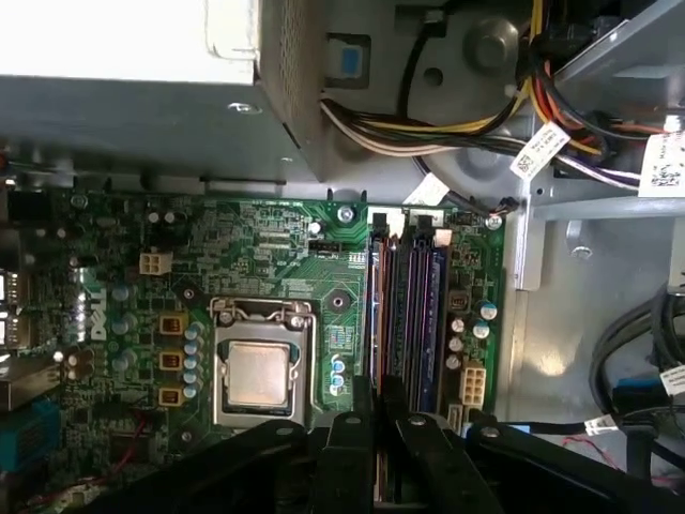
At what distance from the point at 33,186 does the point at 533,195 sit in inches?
9.61

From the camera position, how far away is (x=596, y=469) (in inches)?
3.41

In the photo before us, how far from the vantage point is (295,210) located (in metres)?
0.209

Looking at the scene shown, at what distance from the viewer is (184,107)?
0.080 meters

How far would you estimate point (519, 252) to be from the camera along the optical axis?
8.47 inches

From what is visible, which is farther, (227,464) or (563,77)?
(563,77)

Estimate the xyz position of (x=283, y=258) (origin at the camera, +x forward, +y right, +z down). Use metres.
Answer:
(0.210, -0.030, -0.001)

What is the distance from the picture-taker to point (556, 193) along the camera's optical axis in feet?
0.689

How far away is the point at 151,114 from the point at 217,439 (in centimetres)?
18.2

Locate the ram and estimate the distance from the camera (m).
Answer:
(378, 320), 0.190 m

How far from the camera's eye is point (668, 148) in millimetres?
109

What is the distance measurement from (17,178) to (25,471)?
143mm

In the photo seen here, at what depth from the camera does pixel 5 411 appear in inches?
7.50

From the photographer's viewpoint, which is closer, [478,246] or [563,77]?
[563,77]

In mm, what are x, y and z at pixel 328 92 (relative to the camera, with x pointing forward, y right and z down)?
(211, -8, -85)

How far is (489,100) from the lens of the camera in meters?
0.212

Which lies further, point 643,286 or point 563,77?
point 643,286

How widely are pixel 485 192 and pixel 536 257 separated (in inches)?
1.66
